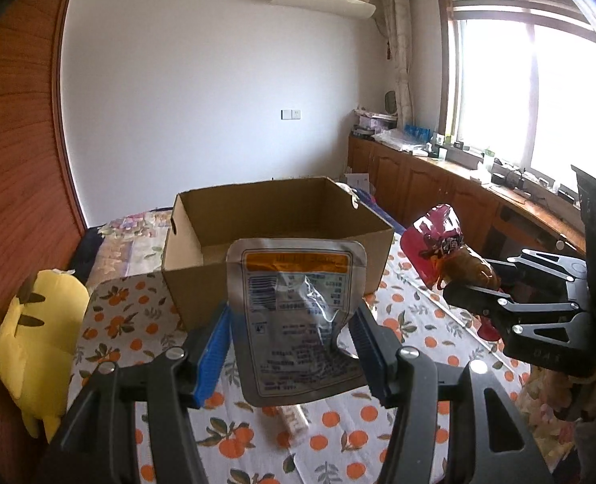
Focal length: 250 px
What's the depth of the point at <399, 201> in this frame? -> 1773 mm
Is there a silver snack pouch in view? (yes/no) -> yes
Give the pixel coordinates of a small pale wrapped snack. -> <293, 421>
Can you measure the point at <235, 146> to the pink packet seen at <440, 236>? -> 1966 mm
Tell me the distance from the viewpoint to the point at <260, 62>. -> 1557 mm
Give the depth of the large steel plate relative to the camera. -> I don't see a large steel plate.
